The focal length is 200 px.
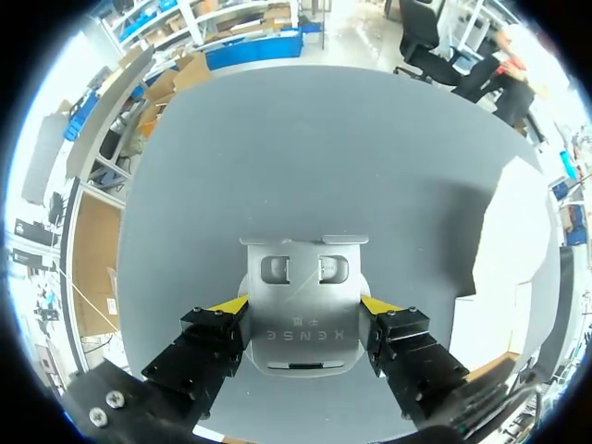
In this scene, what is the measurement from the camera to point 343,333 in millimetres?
101

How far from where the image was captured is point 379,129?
10.30 inches

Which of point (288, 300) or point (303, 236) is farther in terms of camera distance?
point (303, 236)

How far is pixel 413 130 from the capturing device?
0.858 ft

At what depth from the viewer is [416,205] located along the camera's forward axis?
0.231 m

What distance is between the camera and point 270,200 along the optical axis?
24.0 centimetres

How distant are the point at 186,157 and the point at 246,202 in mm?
150

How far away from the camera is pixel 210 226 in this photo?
23.5cm

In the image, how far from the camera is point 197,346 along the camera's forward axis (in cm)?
6.0

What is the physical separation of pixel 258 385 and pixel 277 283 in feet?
0.633

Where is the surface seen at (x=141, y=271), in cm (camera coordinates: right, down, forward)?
(-26.2, 6.8, 22.3)

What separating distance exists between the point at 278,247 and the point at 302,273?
0.020 m

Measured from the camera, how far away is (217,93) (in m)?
0.302

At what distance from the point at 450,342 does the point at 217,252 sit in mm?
344

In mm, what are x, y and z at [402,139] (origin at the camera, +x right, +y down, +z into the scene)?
(154, -142, 257)

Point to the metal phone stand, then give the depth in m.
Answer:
[301, 278], 0.105 m

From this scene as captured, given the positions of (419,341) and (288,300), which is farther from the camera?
(288,300)
